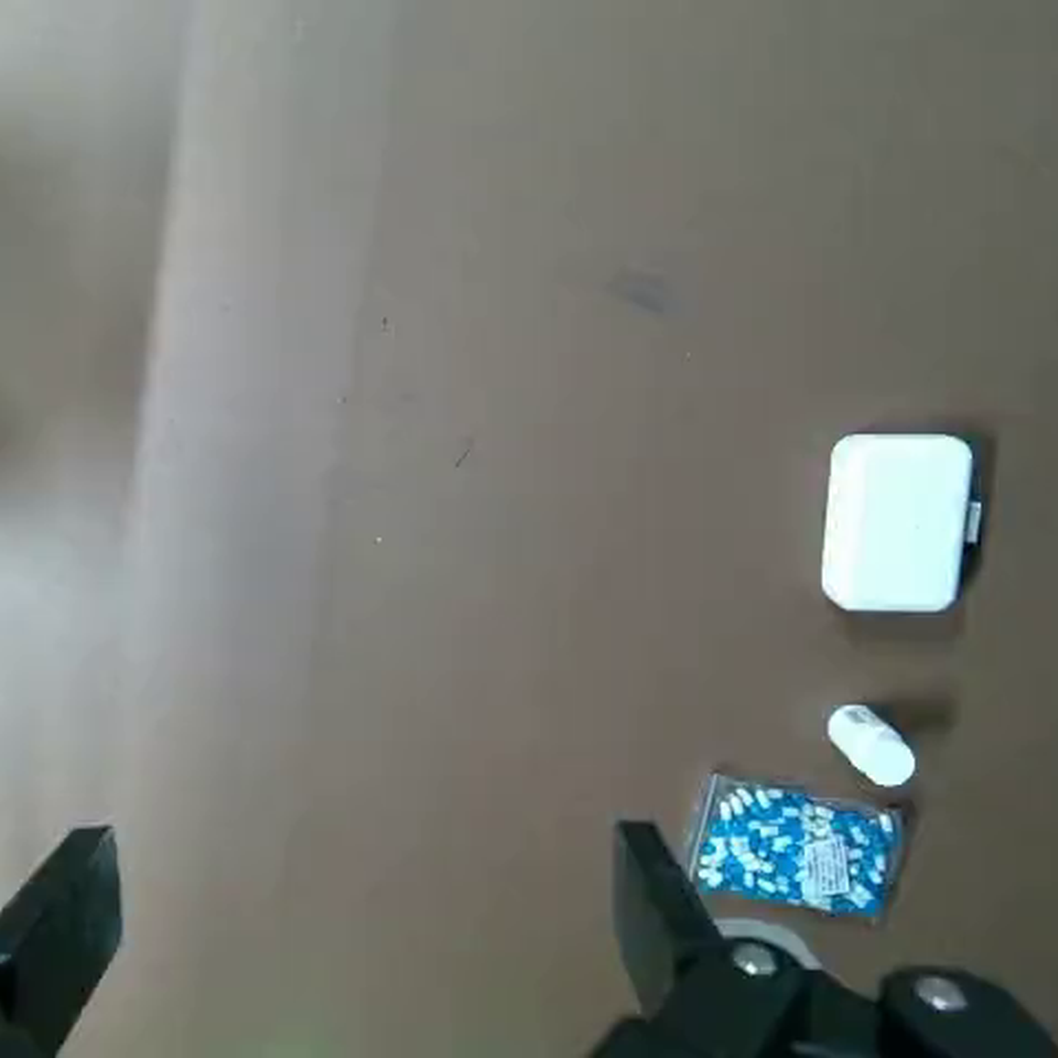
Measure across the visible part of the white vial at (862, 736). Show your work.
Real size ~ 5.9 cm
Edge pixels: (836, 710), (905, 779)
Size in the image = sqrt((905 - 836)**2 + (779 - 710)**2) = 98 px
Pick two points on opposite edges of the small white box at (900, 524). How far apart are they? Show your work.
Real size ~ 10.8 cm
Edge pixels: (900, 435), (900, 611)
Size in the image = 611 - 435 = 176 px
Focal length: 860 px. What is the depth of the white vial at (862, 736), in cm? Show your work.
Distance from the camera = focal length * real size / size in the image = 860 * 5.9 / 98 = 51.8 cm
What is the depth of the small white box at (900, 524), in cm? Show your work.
Distance from the camera = focal length * real size / size in the image = 860 * 10.8 / 176 = 52.8 cm
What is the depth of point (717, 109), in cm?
50.4
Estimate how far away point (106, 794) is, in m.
0.62
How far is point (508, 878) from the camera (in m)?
0.61
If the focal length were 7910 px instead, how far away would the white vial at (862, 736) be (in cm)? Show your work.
Distance from the camera = focal length * real size / size in the image = 7910 * 5.9 / 98 = 476.2 cm
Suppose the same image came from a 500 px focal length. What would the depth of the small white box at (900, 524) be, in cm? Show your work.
Distance from the camera = focal length * real size / size in the image = 500 * 10.8 / 176 = 30.7 cm
